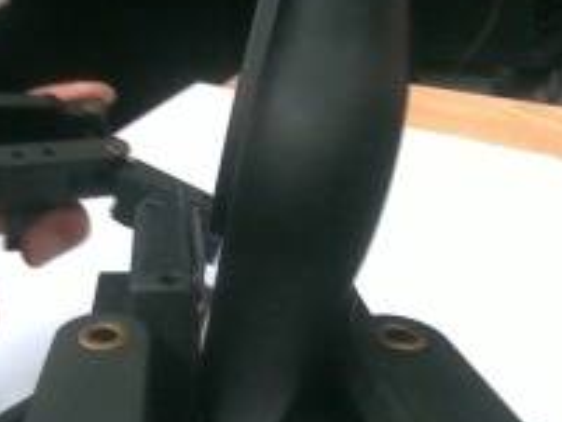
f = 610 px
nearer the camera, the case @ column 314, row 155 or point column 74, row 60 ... the case @ column 314, row 155
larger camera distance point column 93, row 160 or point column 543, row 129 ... point column 543, row 129
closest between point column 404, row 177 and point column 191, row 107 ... point column 404, row 177
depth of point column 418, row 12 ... 1.569 meters
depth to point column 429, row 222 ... 0.431 meters
